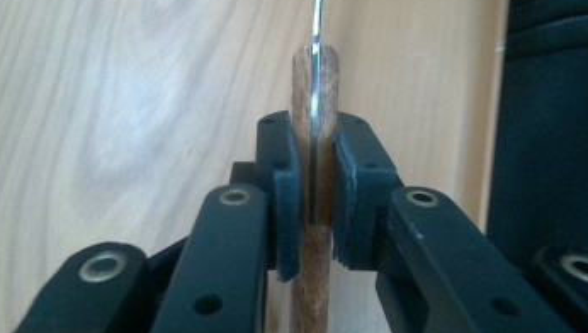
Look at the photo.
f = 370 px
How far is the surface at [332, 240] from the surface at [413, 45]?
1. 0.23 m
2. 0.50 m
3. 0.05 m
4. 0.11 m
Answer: 4. 0.11 m
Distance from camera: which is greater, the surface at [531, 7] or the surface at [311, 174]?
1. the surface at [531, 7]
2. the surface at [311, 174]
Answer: 1. the surface at [531, 7]
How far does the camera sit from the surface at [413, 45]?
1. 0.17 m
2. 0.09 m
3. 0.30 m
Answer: 1. 0.17 m
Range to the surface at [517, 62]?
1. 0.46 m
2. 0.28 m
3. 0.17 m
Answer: 3. 0.17 m
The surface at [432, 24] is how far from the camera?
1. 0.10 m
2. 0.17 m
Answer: 2. 0.17 m
